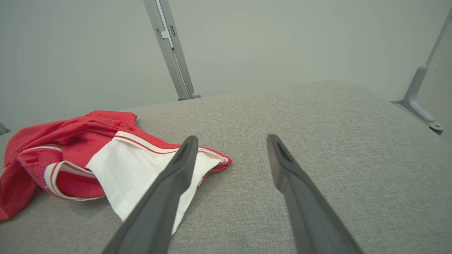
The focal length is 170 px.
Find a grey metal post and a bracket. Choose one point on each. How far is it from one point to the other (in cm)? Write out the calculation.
Grey metal post: at (173, 53), depth ≈ 65.5 cm
Bracket: at (412, 97), depth ≈ 71.1 cm
Offset across the image ≈ 100.4 cm
Depth offset = 71.1 - 65.5 = 5.6 cm
Distance = √(offset across the image² + depth offset²) = √(100.4² + 5.6²) = 100.6 cm
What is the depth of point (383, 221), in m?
0.158
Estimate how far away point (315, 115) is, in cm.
29.8
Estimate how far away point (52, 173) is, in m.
0.172
